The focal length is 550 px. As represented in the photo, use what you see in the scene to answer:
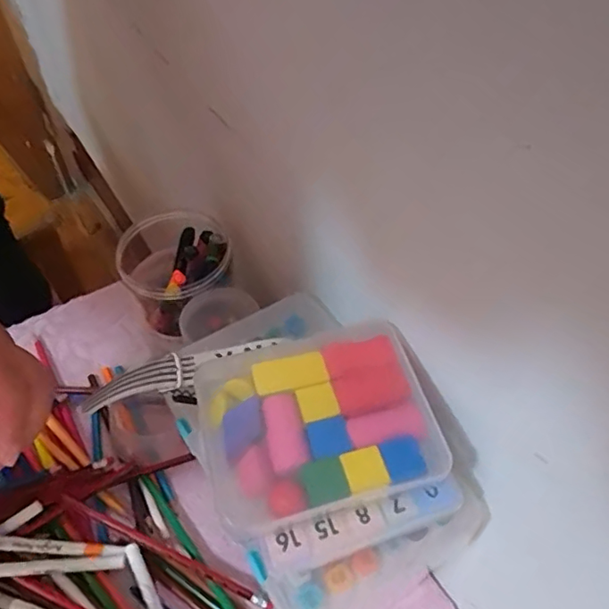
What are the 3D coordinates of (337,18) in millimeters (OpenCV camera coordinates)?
(17, -144, 277)

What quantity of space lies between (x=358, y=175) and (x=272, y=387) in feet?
0.432

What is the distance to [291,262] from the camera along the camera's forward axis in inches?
17.24

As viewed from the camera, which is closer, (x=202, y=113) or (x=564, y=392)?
(x=564, y=392)

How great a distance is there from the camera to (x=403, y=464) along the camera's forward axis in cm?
27.1

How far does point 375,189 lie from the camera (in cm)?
31.1

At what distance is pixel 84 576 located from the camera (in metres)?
0.424

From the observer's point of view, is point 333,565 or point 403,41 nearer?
point 403,41

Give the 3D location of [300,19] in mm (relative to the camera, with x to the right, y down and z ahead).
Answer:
(-2, -161, 311)

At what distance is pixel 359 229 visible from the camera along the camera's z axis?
339mm

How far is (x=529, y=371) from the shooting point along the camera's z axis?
0.279 meters

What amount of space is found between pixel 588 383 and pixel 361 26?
19.9 cm

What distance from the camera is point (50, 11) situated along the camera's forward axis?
109.4cm

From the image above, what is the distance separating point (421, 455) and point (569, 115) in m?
0.175

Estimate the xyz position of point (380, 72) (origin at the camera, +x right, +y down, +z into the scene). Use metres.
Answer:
(0.036, -0.110, 0.261)

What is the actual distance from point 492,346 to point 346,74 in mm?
161

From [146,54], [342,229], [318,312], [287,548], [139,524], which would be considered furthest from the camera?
[146,54]

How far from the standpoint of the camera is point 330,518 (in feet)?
0.917

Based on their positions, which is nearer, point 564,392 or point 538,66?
point 538,66

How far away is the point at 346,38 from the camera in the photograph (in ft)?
0.904

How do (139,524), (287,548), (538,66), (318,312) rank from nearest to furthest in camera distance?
(538,66) < (287,548) < (318,312) < (139,524)

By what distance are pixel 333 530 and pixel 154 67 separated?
1.493 ft

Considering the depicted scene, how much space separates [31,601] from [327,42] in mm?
433
